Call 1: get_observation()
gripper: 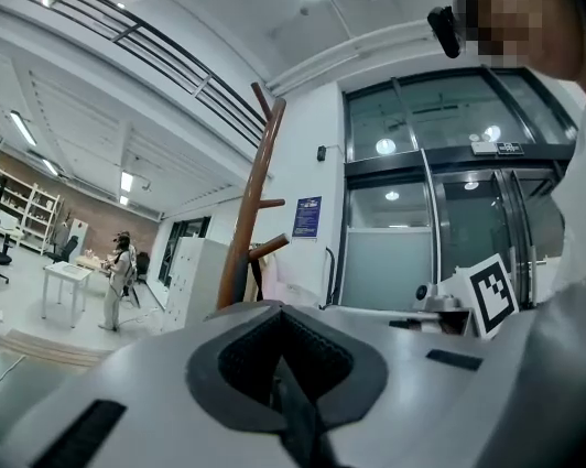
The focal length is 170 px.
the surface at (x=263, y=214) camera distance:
2.20 meters
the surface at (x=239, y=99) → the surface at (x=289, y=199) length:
1.85 meters
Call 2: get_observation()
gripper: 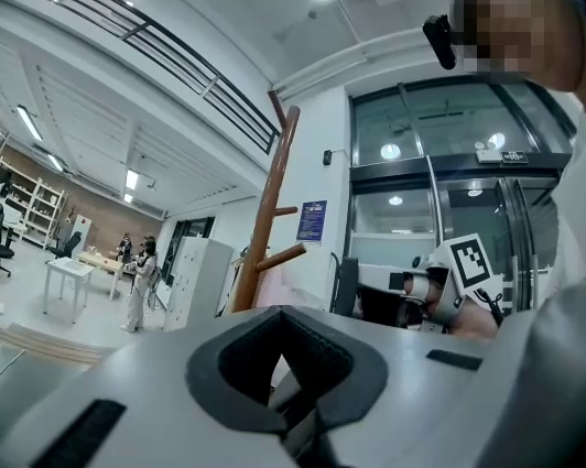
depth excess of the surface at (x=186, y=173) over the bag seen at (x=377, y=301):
2.39 meters
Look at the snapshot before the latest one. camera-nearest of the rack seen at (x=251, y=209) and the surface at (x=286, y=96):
the rack seen at (x=251, y=209)
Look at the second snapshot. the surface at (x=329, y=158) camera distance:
1.89 meters
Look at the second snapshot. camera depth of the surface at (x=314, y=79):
2.37 meters
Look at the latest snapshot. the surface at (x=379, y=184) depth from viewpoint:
1.86 meters
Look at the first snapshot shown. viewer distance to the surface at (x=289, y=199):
2.01 meters
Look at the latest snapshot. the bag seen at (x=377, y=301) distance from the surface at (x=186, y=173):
3.36 meters
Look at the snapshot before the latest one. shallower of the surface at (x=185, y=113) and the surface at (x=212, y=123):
the surface at (x=185, y=113)
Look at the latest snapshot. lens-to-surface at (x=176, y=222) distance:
5.45 meters
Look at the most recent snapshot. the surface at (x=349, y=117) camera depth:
2.29 meters
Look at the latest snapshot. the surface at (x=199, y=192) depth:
3.29 meters
